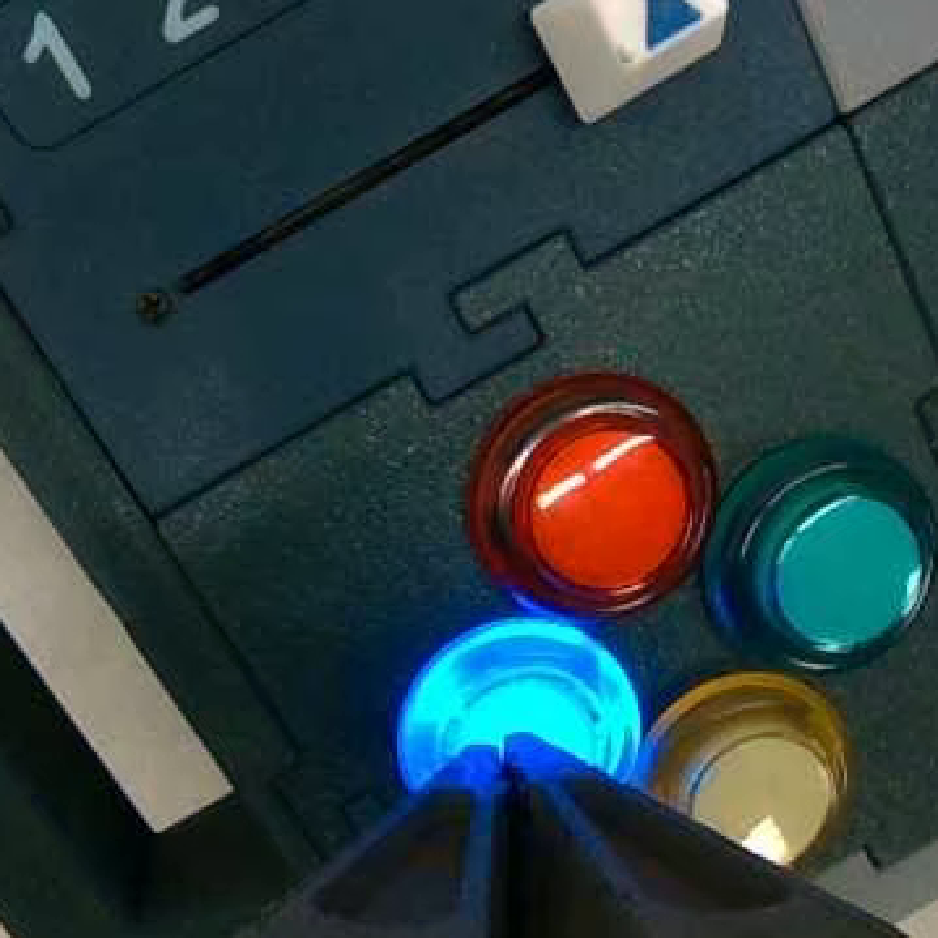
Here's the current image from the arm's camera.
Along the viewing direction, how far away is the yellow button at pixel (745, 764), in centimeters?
15.4 centimeters
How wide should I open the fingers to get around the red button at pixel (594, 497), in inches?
1.2 inches
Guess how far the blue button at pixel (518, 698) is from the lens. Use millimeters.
146 millimeters
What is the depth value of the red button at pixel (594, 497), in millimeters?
140 millimeters
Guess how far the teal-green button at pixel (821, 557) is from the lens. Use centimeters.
14.6 centimeters
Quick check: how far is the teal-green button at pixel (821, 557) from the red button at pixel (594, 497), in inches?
1.3 inches
